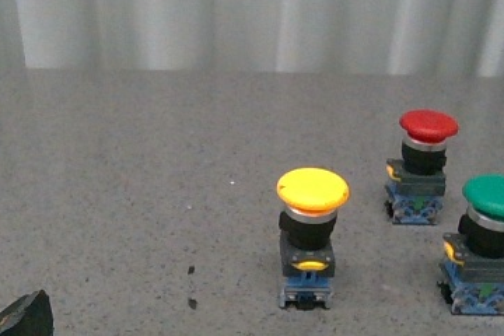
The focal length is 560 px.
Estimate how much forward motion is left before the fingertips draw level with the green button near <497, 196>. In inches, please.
6.9 in.
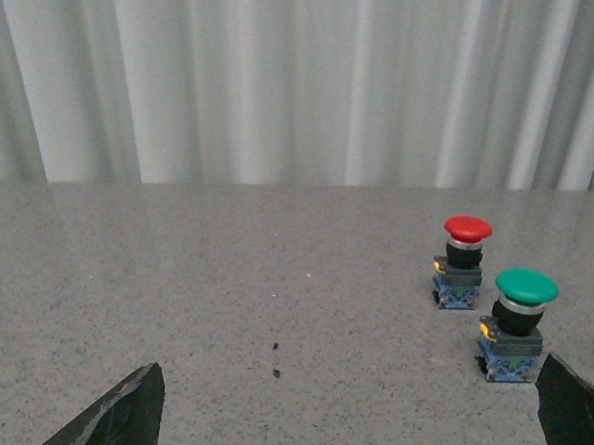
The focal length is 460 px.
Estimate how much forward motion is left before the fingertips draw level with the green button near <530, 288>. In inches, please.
6.8 in.
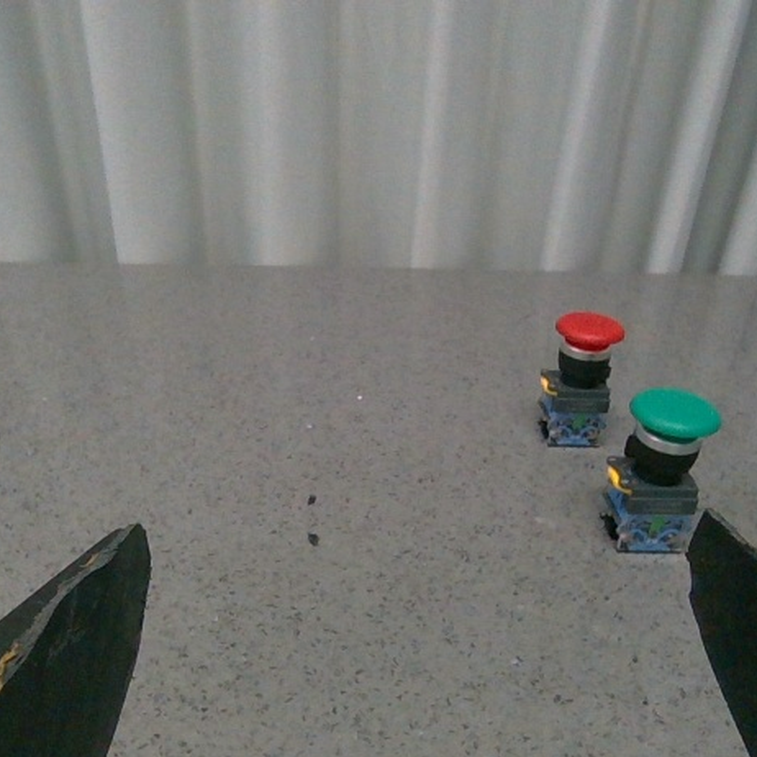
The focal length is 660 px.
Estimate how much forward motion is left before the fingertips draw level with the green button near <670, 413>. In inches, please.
6.9 in.
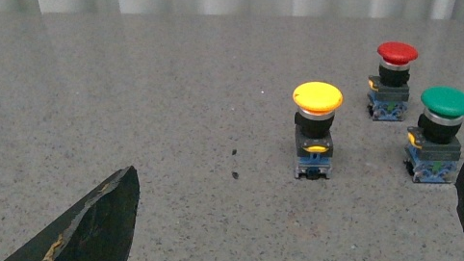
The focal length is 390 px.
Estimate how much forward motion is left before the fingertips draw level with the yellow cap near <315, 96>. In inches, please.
7.0 in.
